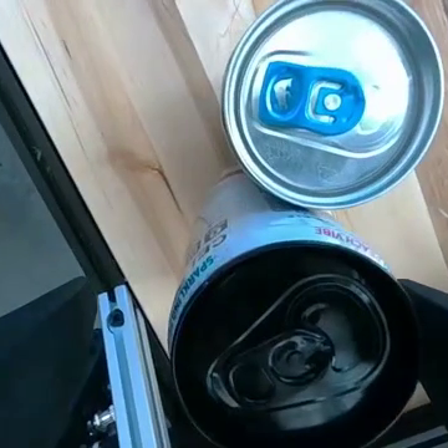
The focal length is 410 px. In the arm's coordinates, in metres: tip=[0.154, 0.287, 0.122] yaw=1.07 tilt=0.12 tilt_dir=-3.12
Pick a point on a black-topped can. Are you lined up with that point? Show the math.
Black-topped can: at (289, 330)
Where the gripper would land: (254, 291)
Error right in the picture ≈ 0.008 m
Error up in the picture ≈ 0.001 m
Picture right, in the arm's axes = (cos(yaw), sin(yaw)) = (cos(1.07), sin(1.07)) = (0.480, 0.877)
Picture up, in the arm's axes = (-sin(yaw), cos(yaw)) = (-0.877, 0.480)
Move = error right × picture right + error up × picture up = 0.008 × (0.480, 0.877) + 0.001 × (-0.877, 0.480) = (0.003, 0.007) m
Goal = tip + move = (0.154, 0.287) + (0.003, 0.007) = (0.157, 0.294) m
Length of the move = √(0.003² + 0.007²) = 0.008 m
Lined up (within 0.02 m)? 0.008 < 0.02, so yes
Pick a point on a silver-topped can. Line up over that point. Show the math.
Silver-topped can: at (332, 101)
Where the gripper would land: (254, 291)
Error right in the picture ≈ 0.017 m
Error up in the picture ≈ 0.049 m
Picture right, in the arm's axes = (cos(yaw), sin(yaw)) = (cos(1.07), sin(1.07)) = (0.480, 0.877)
Picture up, in the arm's axes = (-sin(yaw), cos(yaw)) = (-0.877, 0.480)
Move = error right × picture right + error up × picture up = 0.017 × (0.480, 0.877) + 0.049 × (-0.877, 0.480) = (-0.035, 0.038) m
Goal = tip + move = (0.154, 0.287) + (-0.035, 0.038) = (0.119, 0.325) m
Length of the move = √((-0.035)² + 0.038²) = 0.052 m
Lined up to begin with (within 0.02 m)? 0.052 ≥ 0.02, so no
